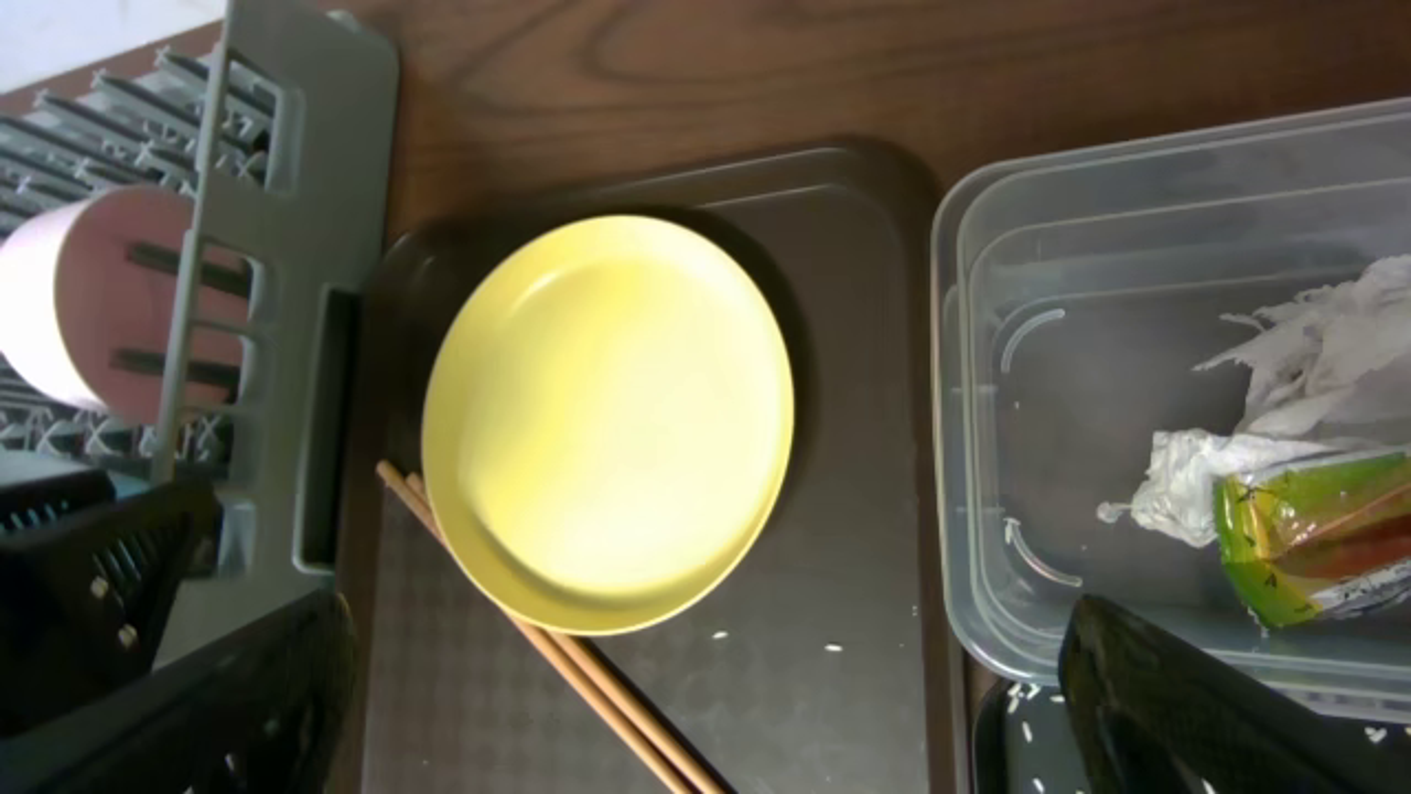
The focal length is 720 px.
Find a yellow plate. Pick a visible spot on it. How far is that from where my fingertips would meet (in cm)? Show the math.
Where the fingertips would meet: pixel (697, 656), depth ~ 9.5 cm
Yellow plate: pixel (609, 420), depth ~ 33.1 cm
Forward = object depth - fingertip depth = 33.1 - 9.5 = 23.6 cm
Right of the fingertips ~ -4.1 cm
Down from the fingertips ~ -2.3 cm
Total distance = sqrt(forward**2 + right**2 + down**2) = sqrt(23.6**2 + (-4.1)**2 + (-2.3)**2) = 24.1 cm
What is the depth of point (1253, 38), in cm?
26.3
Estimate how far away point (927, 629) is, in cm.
26.7
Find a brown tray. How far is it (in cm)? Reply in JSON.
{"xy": [805, 717], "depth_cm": 27.9}
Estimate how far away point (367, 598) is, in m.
0.367
